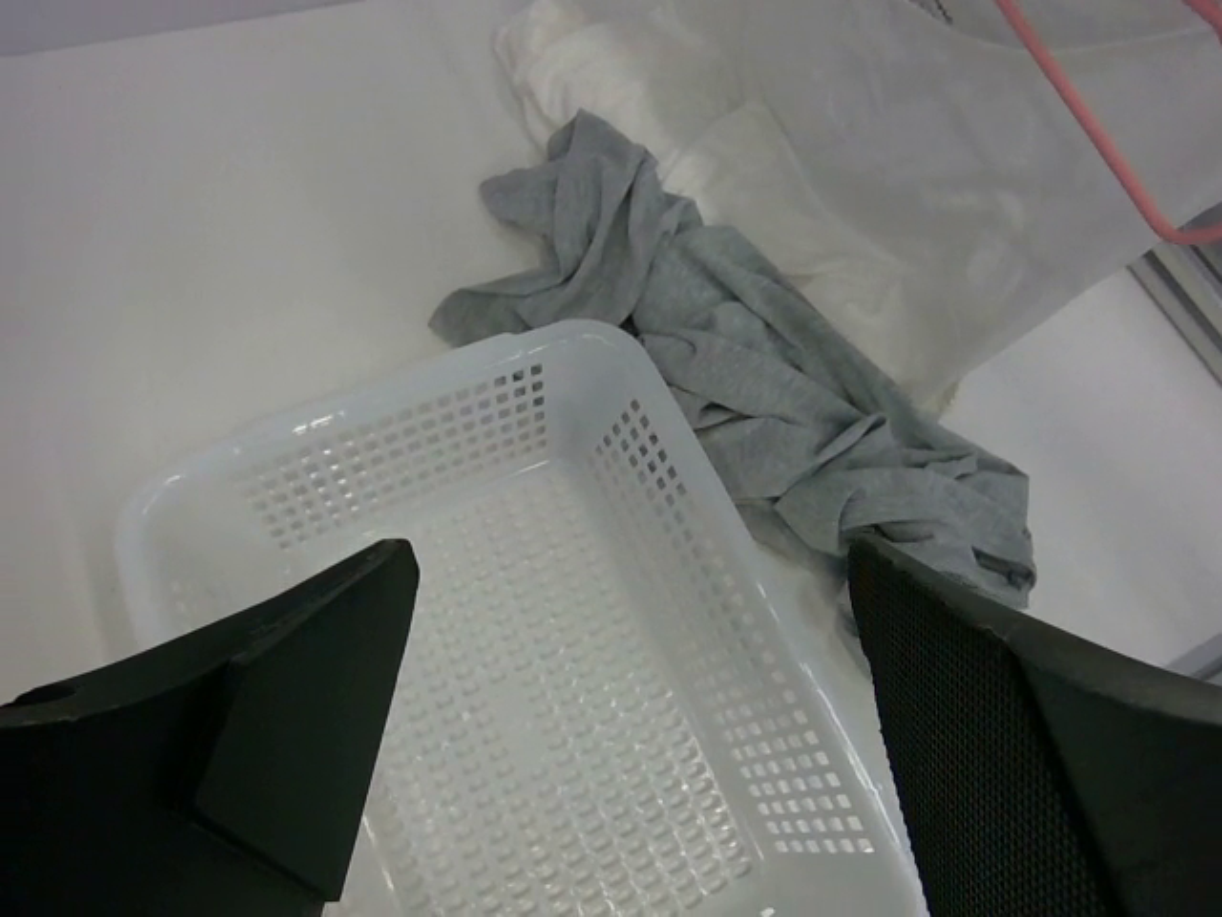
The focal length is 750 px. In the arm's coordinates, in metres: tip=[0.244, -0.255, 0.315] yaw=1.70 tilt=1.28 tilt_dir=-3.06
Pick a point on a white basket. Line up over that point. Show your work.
White basket: pixel (613, 740)
Going straight down, the gripper lands at: (536, 698)
Offset right in the image ≈ 0.044 m
Offset up in the image ≈ -0.022 m
Image right, in the arm's axes = (cos(yaw), sin(yaw)) = (cos(1.70), sin(1.70)) = (-0.129, 0.992)
Image up, in the arm's axes = (-sin(yaw), cos(yaw)) = (-0.992, -0.129)
Move = offset right × image right + offset up × image up = 0.044 × (-0.129, 0.992) + (-0.022) × (-0.992, -0.129) = (0.016, 0.046) m
Target = tip + move = (0.244, -0.255) + (0.016, 0.046) = (0.260, -0.209) m
Length of the move = √(0.016² + 0.046²) = 0.049 m
Lined up to begin with (within 0.02 m)? 0.049 ≥ 0.02, so no
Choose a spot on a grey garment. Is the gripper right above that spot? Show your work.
Grey garment: pixel (825, 457)
Going straight down, the gripper lands at: (536, 698)
Offset right in the image ≈ 0.162 m
Offset up in the image ≈ 0.136 m
Image right, in the arm's axes = (cos(yaw), sin(yaw)) = (cos(1.70), sin(1.70)) = (-0.129, 0.992)
Image up, in the arm's axes = (-sin(yaw), cos(yaw)) = (-0.992, -0.129)
Move = offset right × image right + offset up × image up = 0.162 × (-0.129, 0.992) + 0.136 × (-0.992, -0.129) = (-0.156, 0.143) m
Target = tip + move = (0.244, -0.255) + (-0.156, 0.143) = (0.088, -0.112) m
Length of the move = √((-0.156)² + 0.143²) = 0.212 m
Lined up (within 0.02 m)? 0.212 ≥ 0.02, so no
